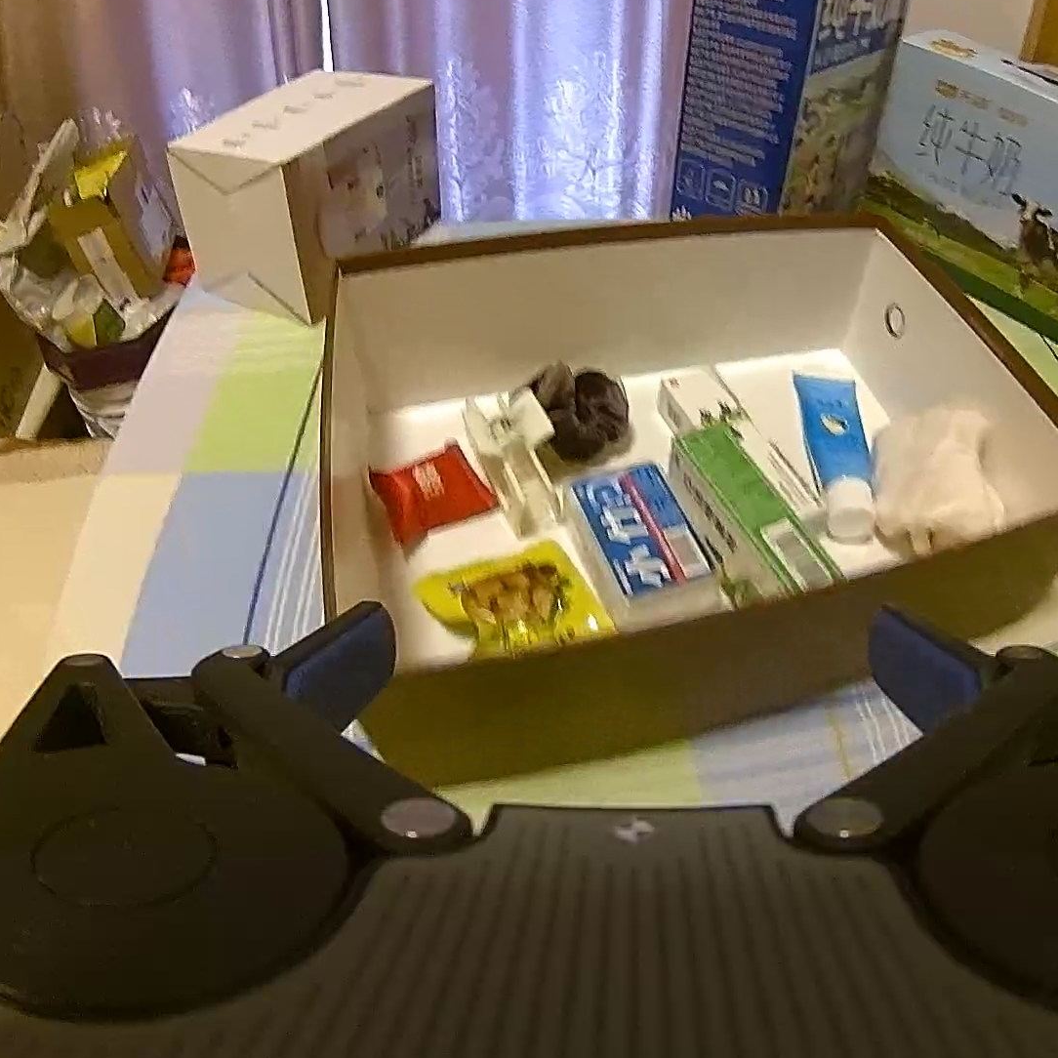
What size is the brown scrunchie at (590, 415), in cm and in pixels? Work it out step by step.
True size ≈ 5.2 cm
Edge pixels: (568, 366), (600, 452)
Apparent size = √((600 − 568)² + (452 − 366)²) = 92 px
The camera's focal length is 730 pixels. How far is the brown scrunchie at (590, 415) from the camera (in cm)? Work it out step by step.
Distance = focal length × true size / apparent size = 730 × 5.2 / 92 = 41.3 cm
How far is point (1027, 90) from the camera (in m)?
0.474
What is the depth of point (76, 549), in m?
0.341
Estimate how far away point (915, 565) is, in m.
0.249
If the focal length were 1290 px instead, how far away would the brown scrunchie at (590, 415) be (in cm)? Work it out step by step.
Distance = focal length × true size / apparent size = 1290 × 5.2 / 92 = 72.9 cm
